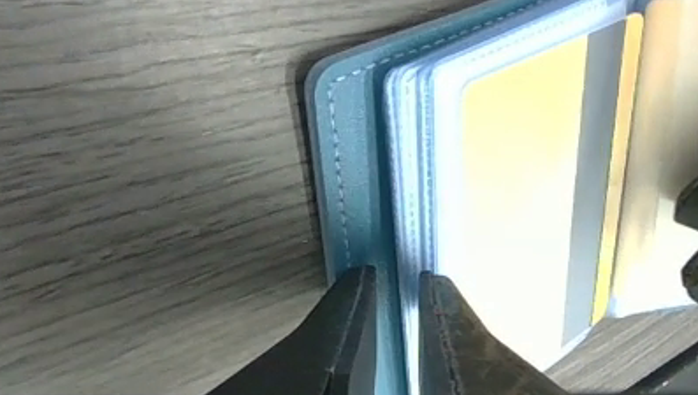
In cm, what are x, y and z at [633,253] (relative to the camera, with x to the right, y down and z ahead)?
(7.4, 1.5, 19.3)

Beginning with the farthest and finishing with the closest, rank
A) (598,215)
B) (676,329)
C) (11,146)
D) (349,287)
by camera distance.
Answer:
(676,329)
(598,215)
(349,287)
(11,146)

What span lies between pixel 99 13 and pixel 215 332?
0.06 meters

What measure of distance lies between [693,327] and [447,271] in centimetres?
17.3

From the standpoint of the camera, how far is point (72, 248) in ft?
0.38

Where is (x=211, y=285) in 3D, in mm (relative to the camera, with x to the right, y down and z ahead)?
(-23, 15, 134)

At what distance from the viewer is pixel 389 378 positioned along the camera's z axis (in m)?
0.16

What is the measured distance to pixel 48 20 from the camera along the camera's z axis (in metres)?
0.10

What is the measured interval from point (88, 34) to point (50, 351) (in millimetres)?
50

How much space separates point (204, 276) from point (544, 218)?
0.07m

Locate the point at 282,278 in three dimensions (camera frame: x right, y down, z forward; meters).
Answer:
(-0.012, 0.015, 0.143)

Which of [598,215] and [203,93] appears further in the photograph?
[598,215]

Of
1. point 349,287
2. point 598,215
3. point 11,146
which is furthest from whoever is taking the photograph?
point 598,215

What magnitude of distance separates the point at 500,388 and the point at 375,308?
0.06 m

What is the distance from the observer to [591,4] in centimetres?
14.5

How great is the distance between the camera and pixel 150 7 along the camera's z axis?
4.25 inches

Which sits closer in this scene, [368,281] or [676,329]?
[368,281]

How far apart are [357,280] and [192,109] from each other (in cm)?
4.1

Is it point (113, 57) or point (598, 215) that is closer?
point (113, 57)

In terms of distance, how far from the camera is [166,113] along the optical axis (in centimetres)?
11.6

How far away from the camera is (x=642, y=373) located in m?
0.27

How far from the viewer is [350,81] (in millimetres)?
128

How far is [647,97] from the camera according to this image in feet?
0.55
